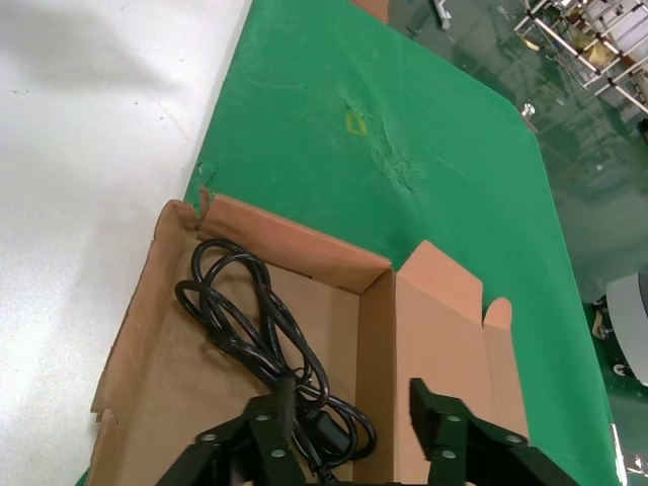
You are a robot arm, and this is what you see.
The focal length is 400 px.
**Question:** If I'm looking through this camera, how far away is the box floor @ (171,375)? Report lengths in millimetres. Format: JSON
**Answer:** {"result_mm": 288}

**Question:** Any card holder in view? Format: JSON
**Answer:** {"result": false}

